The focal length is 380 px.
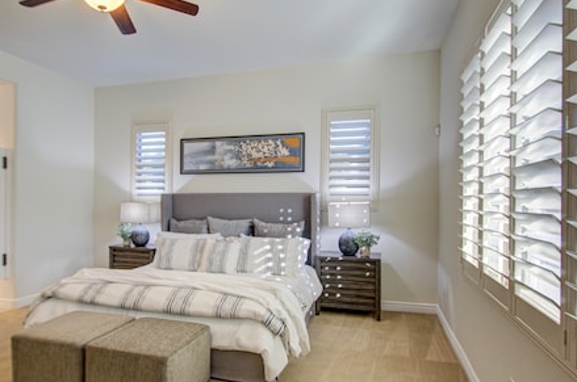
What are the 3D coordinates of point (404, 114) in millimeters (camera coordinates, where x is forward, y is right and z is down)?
(4460, 1337, -892)

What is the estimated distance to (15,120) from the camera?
14.0ft

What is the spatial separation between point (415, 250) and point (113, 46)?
409cm

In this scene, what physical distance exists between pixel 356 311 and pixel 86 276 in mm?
2847

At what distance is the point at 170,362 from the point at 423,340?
243 centimetres

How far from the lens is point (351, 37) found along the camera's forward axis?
154 inches

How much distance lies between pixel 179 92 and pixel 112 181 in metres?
1.66

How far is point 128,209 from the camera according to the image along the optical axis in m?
4.83

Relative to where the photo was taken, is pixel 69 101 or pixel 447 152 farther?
pixel 69 101

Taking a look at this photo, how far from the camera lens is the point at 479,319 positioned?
2.58 metres

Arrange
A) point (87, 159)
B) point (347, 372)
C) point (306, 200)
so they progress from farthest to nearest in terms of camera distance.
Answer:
point (87, 159), point (306, 200), point (347, 372)

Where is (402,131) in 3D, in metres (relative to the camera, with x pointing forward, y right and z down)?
(4.46, 1.32, -0.69)

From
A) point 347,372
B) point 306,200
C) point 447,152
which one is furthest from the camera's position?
point 306,200

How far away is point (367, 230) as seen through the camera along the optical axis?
449cm

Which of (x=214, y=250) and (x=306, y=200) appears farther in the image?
(x=306, y=200)

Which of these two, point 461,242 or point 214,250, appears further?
point 214,250

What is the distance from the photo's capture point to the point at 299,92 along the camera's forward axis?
15.6ft

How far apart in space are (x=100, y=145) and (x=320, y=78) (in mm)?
3348

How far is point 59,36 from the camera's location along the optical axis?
3710 millimetres

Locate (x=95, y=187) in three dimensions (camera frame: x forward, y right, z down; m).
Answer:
(5.43, -2.89, -0.06)

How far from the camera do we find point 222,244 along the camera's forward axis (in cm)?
382

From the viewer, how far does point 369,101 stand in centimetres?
455

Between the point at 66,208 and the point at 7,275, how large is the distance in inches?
42.6
